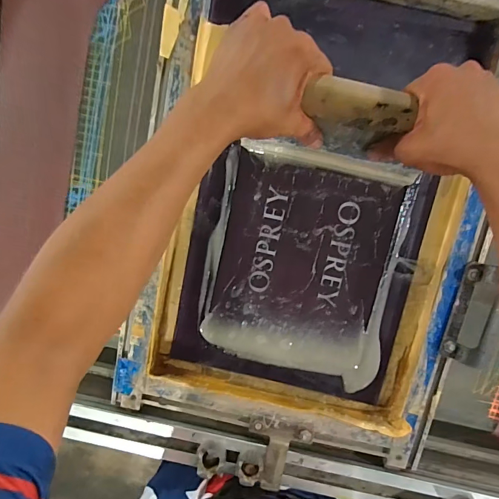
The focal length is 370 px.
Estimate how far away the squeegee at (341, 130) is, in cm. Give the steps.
Opposite edges: (240, 142), (418, 177)
Physical size: about 18.5 cm
Apparent size = sqrt((418 - 240)^2 + (177 - 142)^2) = 181 px
Distance from the camera = focal length * physical size / apparent size = 370 * 18.5 / 181 = 37.8 cm
